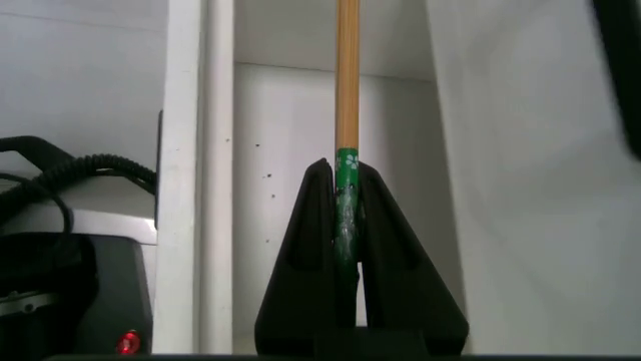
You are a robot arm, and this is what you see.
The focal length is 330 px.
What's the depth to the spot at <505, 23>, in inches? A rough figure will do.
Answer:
7 inches
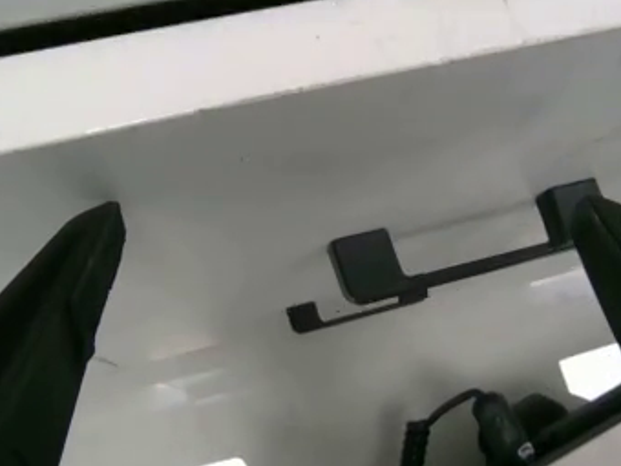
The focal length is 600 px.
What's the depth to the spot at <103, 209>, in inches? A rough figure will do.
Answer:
5 inches
